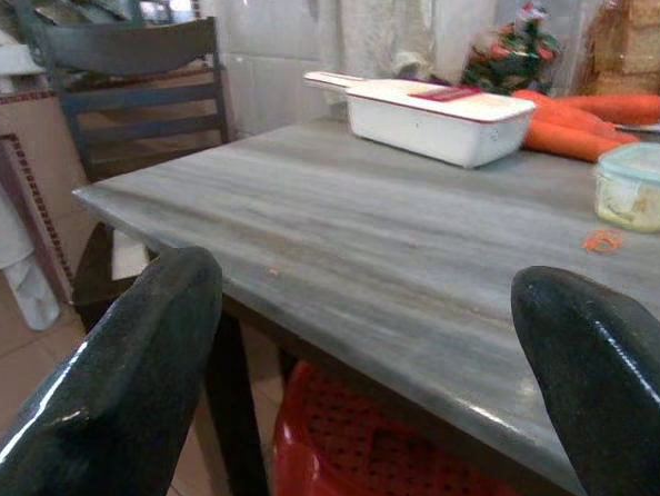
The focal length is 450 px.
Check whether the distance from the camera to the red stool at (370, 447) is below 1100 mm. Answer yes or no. yes
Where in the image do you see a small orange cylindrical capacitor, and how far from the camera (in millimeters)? I don't see any small orange cylindrical capacitor in this image.
